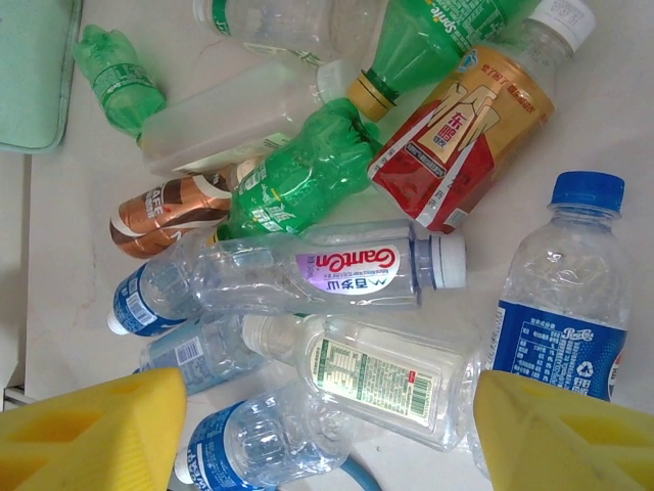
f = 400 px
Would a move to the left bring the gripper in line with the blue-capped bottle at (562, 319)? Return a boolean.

False

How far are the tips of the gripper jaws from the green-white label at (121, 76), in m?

0.422m.

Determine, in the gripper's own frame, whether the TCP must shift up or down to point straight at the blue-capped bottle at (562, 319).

Down.

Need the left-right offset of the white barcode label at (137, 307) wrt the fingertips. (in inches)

Left: 6.5in.

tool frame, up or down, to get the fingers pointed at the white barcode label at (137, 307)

Down.

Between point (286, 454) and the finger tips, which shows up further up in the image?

The finger tips.

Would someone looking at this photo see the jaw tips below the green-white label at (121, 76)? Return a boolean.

True.

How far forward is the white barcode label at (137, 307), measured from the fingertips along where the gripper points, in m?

0.215m.

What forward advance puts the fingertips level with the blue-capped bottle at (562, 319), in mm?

75mm.

